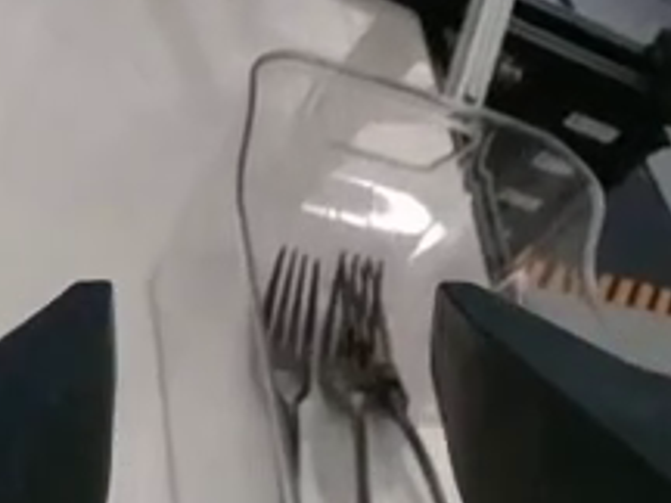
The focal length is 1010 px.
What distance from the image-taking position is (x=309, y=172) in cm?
57.3

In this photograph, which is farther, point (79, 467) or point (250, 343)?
point (250, 343)

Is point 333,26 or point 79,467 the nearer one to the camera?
point 79,467

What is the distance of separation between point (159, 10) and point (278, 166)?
0.419 ft

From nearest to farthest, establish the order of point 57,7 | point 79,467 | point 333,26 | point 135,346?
point 79,467, point 135,346, point 57,7, point 333,26

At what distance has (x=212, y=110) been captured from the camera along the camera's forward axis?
0.563 m

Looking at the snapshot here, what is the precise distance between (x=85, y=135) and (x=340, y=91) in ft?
0.681

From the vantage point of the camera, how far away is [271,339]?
47.1cm

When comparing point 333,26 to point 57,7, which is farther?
point 333,26

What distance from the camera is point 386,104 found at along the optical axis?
0.663m

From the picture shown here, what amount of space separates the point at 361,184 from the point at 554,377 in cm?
50.9

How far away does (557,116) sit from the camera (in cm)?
73.1

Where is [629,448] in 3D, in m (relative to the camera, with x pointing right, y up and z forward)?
(0.020, -0.013, 0.074)

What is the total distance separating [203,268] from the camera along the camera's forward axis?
0.480 m

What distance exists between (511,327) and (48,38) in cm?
46.8

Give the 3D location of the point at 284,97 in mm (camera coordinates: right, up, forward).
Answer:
(-32, 93, 607)

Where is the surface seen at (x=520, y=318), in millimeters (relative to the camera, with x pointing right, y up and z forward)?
(17, -6, 100)

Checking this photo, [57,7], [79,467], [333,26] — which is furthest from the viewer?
[333,26]

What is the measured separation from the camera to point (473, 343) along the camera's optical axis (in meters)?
0.098

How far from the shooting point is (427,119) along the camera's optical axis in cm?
67.2

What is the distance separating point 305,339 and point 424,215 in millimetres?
154

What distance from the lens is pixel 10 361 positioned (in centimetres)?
8.2

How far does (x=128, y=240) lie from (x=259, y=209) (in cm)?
8.8
